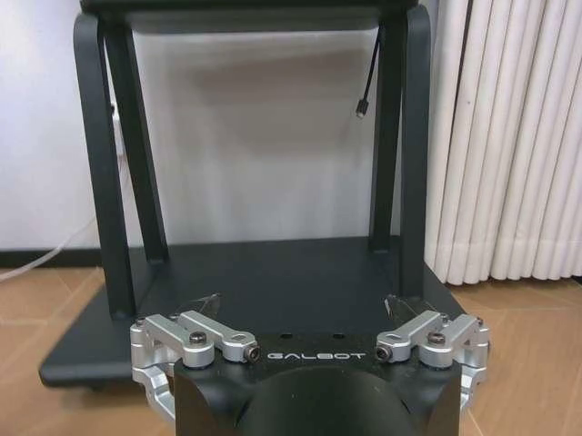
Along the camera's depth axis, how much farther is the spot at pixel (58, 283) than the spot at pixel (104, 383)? 39.2 centimeters
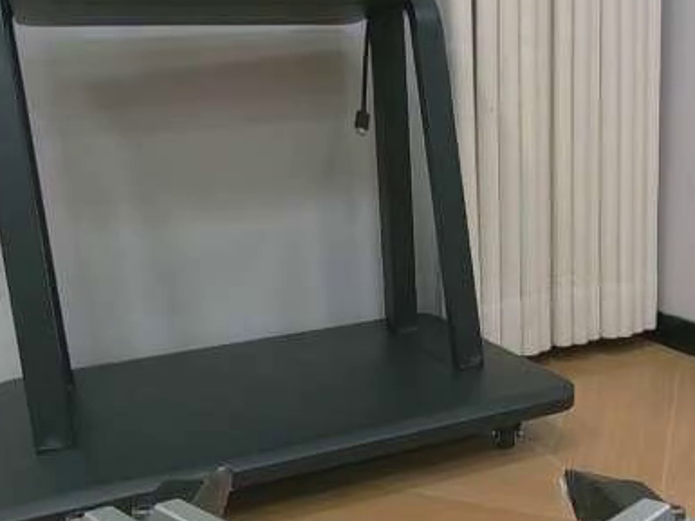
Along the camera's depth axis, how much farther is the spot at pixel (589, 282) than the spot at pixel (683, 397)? 16.6 centimeters
